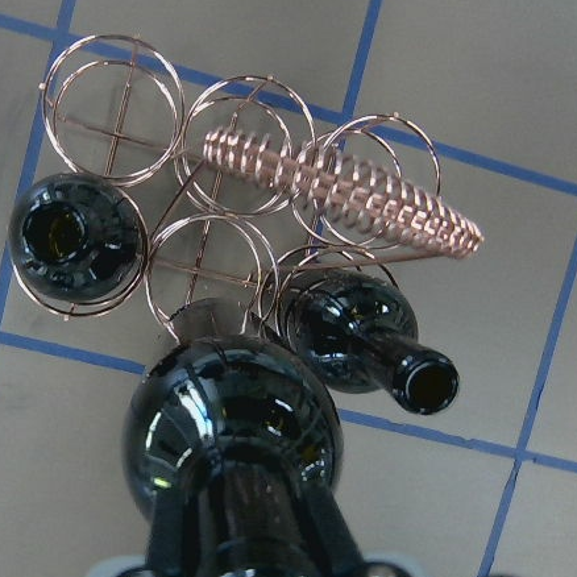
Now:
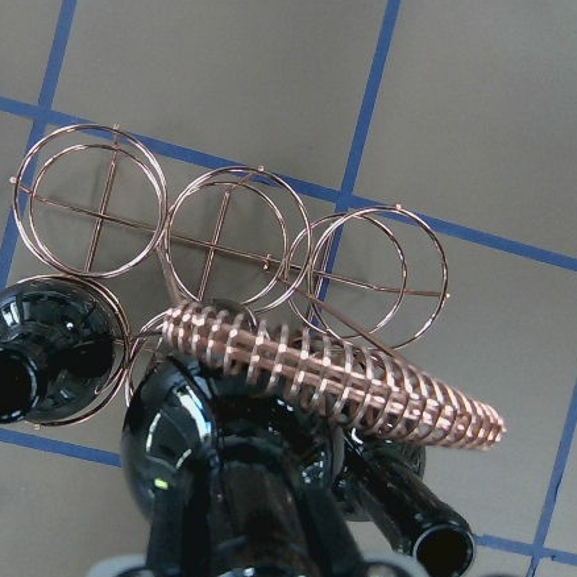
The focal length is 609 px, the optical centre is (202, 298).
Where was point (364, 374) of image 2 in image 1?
[368, 187]
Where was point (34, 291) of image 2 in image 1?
[65, 181]
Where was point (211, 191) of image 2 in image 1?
[221, 110]
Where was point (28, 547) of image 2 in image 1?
[51, 446]
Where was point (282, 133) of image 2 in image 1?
[287, 57]
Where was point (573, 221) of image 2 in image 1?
[560, 144]
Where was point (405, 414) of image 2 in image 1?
[397, 218]
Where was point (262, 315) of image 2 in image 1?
[268, 231]
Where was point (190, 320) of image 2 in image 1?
[226, 141]
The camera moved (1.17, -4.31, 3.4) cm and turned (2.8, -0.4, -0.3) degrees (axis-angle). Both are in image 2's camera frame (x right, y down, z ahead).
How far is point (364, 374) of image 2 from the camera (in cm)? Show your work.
Match in image 1: (368, 187)
Lens distortion: small
With the camera's turn undone = (368, 187) rotated by (-2.8, 0.4, 0.3) degrees = (372, 218)
Parallax in y = 218 - 374 = -156 px
Pixels from centre = 218 - 298 = -80 px
Depth = (focal length × move down - pixels from centre × move ahead) / parallax = (609 × (-4.31) - (-80) × 3.4) / (-156) = (-2624.79 - (-272)) / (-156) = -2352.79 / (-156) = 15.1 cm
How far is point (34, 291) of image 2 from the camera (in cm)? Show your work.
Match in image 1: (65, 181)
Lens distortion: small
With the camera's turn undone = (65, 181) rotated by (-2.8, 0.4, 0.3) degrees = (71, 211)
Parallax in y = 211 - 291 = -80 px
Pixels from centre = 211 - 298 = -87 px
Depth = (focal length × move down - pixels from centre × move ahead) / parallax = (609 × (-4.31) - (-87) × 3.4) / (-80) = (-2624.79 - (-295.8)) / (-80) = -2328.99 / (-80) = 29.1 cm
